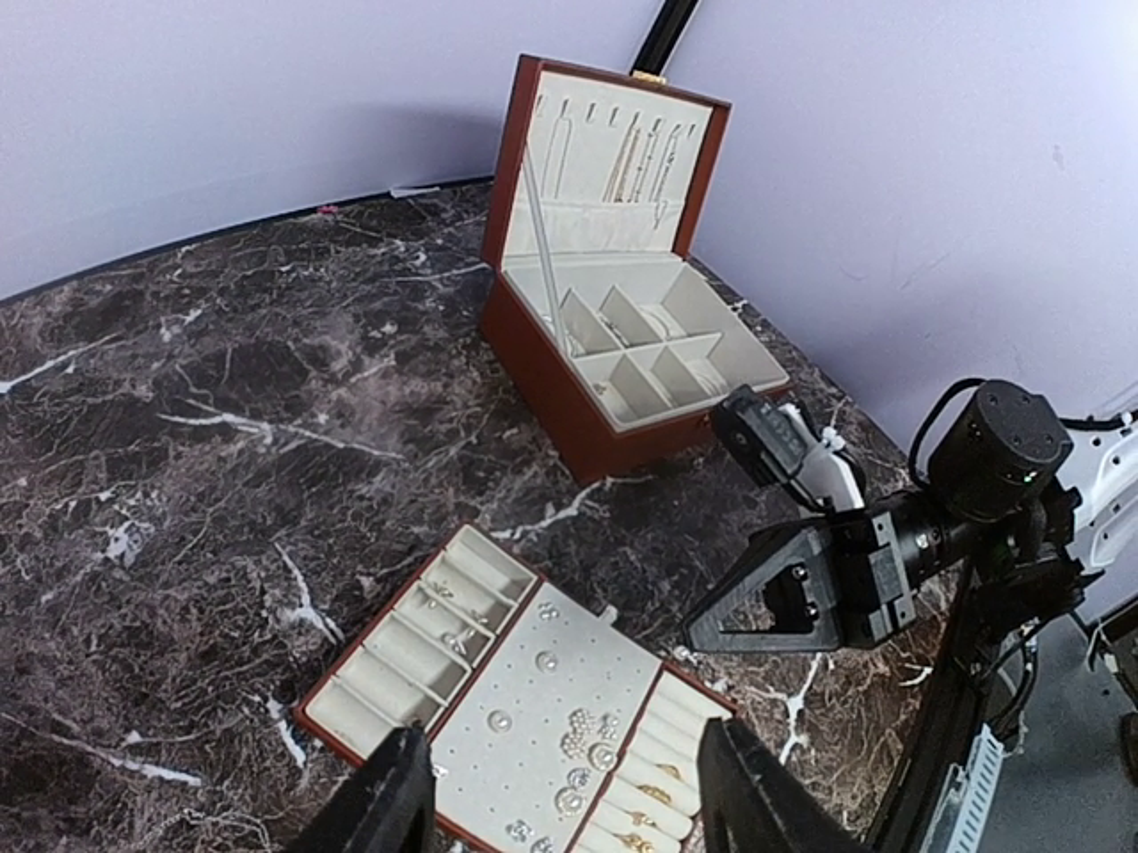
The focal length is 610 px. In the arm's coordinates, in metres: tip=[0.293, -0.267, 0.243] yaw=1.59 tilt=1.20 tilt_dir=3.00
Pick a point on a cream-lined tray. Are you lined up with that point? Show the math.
Cream-lined tray: pixel (562, 729)
Spot straight below the gripper: (390, 834)
Offset right in the picture ~ 0.083 m
Offset up in the picture ~ 0.063 m
Picture right, in the arm's axes = (cos(yaw), sin(yaw)) = (cos(1.59), sin(1.59)) = (-0.019, 1.000)
Picture up, in the arm's axes = (-sin(yaw), cos(yaw)) = (-1.000, -0.019)
Move = offset right * picture right + offset up * picture up = 0.083 * (-0.019, 1.000) + 0.063 * (-1.000, -0.019) = (-0.065, 0.082) m
New position = tip + move = (0.293, -0.267) + (-0.065, 0.082) = (0.228, -0.185) m
Length of the move = sqrt((-0.065)**2 + 0.082**2) = 0.105 m
Lined up (within 0.02 m)? 0.105 >= 0.02, so no
